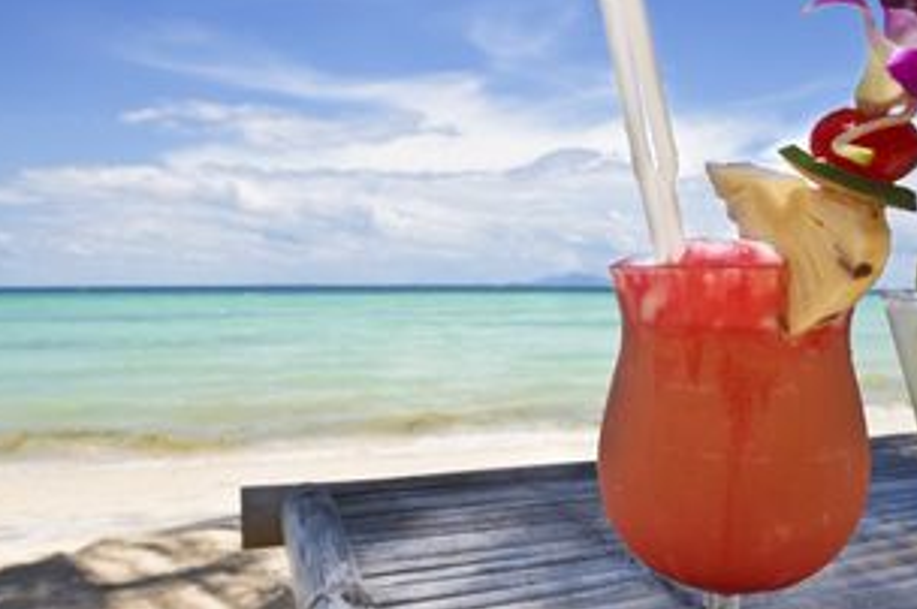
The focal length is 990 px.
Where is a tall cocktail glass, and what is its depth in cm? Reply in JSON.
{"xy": [725, 508], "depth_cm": 32.4}
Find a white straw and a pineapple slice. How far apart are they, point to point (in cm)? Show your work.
White straw: at (640, 100), depth ≈ 32.2 cm
Pineapple slice: at (809, 236), depth ≈ 29.7 cm
Offset across the image ≈ 6.6 cm
Depth offset = 32.2 − 29.7 = 2.5 cm
Total distance = √(offset across the image² + depth offset²) = √(6.6² + 2.5²) = 7.1 cm
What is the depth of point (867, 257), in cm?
29.1
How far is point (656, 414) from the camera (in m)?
0.340
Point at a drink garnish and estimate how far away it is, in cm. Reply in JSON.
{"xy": [885, 155], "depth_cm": 29.1}
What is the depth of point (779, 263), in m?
0.304
